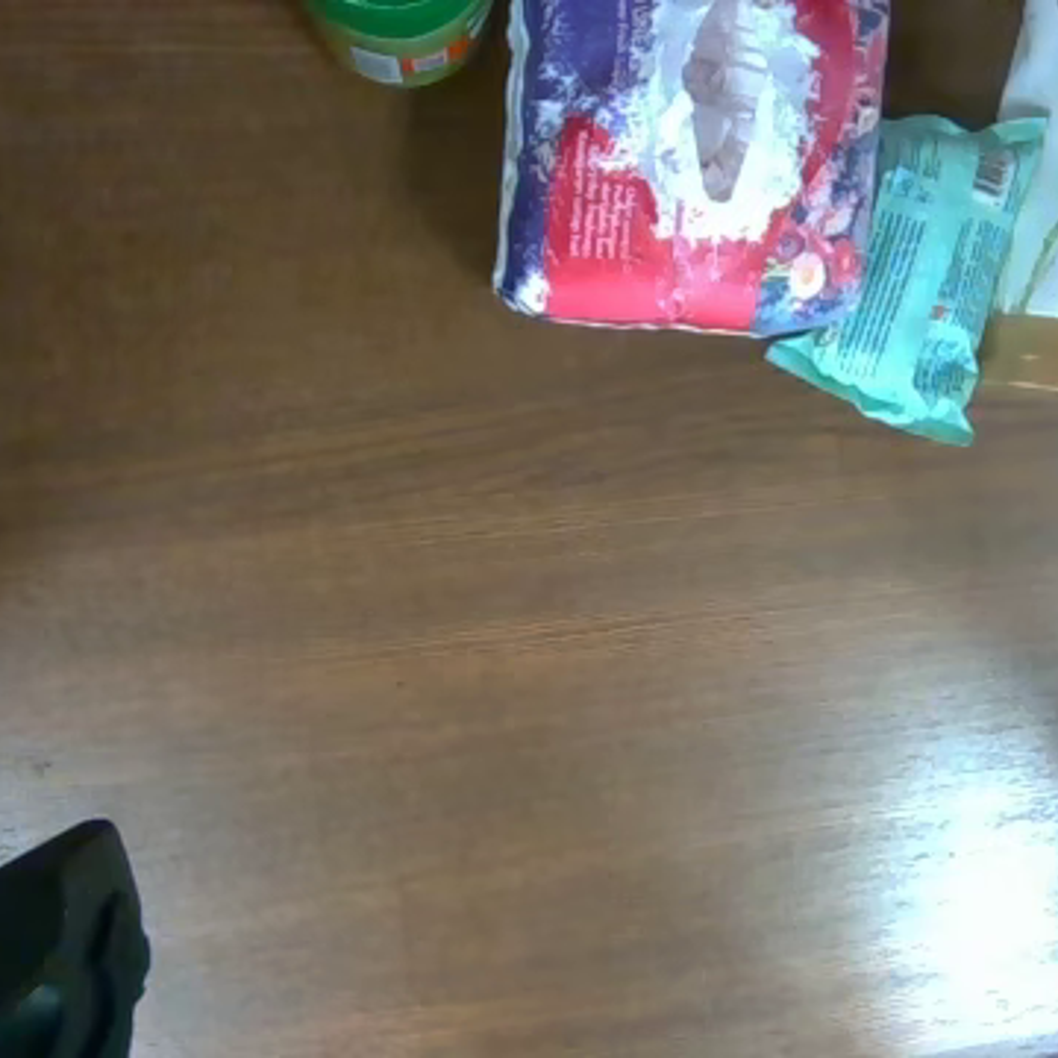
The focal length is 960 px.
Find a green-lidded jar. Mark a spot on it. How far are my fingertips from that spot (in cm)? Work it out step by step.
Where the fingertips would meet: at (604, 869), depth: about 9.5 cm
Green-lidded jar: at (404, 42), depth: about 29.5 cm
Ahead = object depth - fingertip depth = 29.5 - 9.5 = 20.0 cm
Right of the fingertips: about -6.4 cm
Down from the fingertips: about -18.6 cm
Distance = sqrt(ahead^2 + right^2 + down^2) = sqrt(20.0^2 + (-6.4)^2 + (-18.6)^2) = 28.1 cm
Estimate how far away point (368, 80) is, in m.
0.35
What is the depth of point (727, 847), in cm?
42.5
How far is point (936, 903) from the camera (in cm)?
44.5
